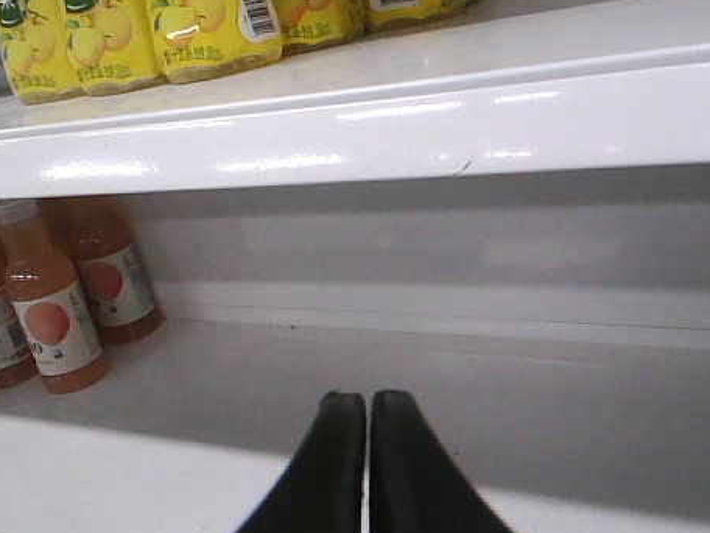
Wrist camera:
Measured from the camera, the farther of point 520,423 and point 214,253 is point 214,253.
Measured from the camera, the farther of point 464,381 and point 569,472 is point 464,381.
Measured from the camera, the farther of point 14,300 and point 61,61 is point 14,300.
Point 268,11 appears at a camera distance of 41.0 centimetres.
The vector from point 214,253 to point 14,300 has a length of 19.9 centimetres.
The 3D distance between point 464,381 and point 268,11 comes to 37.9 centimetres.
